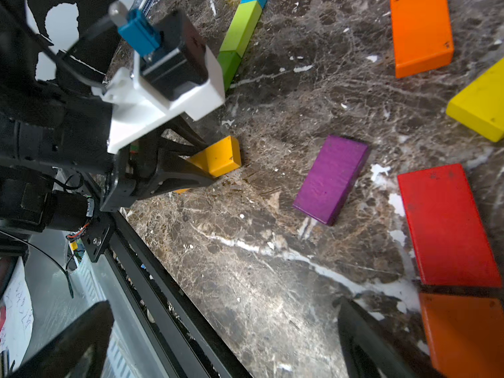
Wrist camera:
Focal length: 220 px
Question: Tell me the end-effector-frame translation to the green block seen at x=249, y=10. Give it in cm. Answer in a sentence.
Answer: That's 3.1 cm to the right, 14.2 cm up and 26.5 cm forward.

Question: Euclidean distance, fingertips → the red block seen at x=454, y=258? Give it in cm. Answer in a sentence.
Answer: The fingertips are 12.4 cm from the red block seen at x=454, y=258.

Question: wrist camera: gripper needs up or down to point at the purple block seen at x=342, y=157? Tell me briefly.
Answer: Up, in its own frame.

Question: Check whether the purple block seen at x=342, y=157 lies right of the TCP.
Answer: yes

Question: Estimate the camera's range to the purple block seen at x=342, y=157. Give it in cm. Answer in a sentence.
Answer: The depth is 16.2 cm.

